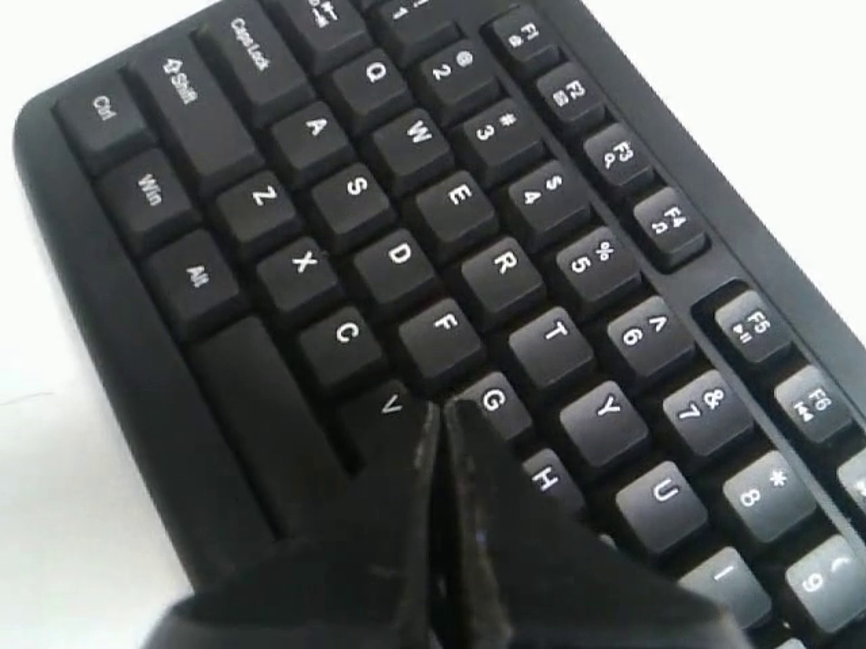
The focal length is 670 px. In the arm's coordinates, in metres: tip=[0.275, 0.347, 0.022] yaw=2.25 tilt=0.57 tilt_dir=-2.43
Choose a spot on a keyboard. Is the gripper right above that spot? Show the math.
Keyboard: at (322, 215)
Going straight down, the gripper lands at: (438, 479)
Offset right in the picture ≈ -0.027 m
Offset up in the picture ≈ 0.057 m
Picture right, in the arm's axes = (cos(yaw), sin(yaw)) = (cos(2.25), sin(2.25)) = (-0.628, 0.778)
Picture up, in the arm's axes = (-sin(yaw), cos(yaw)) = (-0.778, -0.628)
Move = offset right * picture right + offset up * picture up = -0.027 * (-0.628, 0.778) + 0.057 * (-0.778, -0.628) = (-0.027, -0.057) m
Goal = tip + move = (0.275, 0.347) + (-0.027, -0.057) = (0.248, 0.290) m
Length of the move = sqrt((-0.027)^2 + (-0.057)^2) = 0.063 m
Lined up (within 0.02 m)? 0.063 >= 0.02, so no
